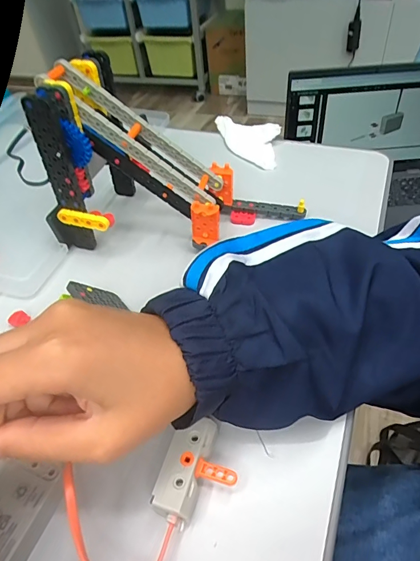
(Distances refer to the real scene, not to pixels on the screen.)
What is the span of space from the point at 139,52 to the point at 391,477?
2233mm

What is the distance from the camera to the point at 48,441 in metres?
0.175

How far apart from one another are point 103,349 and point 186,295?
0.064 metres

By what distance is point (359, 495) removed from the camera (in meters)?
0.360

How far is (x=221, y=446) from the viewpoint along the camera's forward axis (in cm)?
24.9

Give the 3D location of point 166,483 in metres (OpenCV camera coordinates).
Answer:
(-0.024, 0.113, 0.216)

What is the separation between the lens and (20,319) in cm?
33.0

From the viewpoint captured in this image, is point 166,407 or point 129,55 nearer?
point 166,407

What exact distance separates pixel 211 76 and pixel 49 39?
3.179ft

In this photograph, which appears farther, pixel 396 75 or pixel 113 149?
pixel 396 75

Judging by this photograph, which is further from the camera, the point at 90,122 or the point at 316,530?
the point at 90,122

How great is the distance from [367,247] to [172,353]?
0.493 ft

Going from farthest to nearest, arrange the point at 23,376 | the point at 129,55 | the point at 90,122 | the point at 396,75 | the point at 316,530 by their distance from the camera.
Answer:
1. the point at 129,55
2. the point at 396,75
3. the point at 90,122
4. the point at 316,530
5. the point at 23,376

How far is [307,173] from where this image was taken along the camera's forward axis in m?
0.474

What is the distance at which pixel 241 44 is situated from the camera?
1814mm

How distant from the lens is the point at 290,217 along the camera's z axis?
1.294 feet

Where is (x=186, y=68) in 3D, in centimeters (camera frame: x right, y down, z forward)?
(-12.0, -109.8, 200.9)

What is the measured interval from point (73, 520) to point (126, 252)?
0.790 feet

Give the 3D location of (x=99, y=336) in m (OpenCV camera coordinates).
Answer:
(-0.049, 0.025, 0.172)

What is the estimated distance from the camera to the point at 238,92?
2102mm

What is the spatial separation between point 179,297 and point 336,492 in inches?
5.85

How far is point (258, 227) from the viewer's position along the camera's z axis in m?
0.401

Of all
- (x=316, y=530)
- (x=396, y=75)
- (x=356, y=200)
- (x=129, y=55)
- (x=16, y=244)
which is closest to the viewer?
(x=316, y=530)
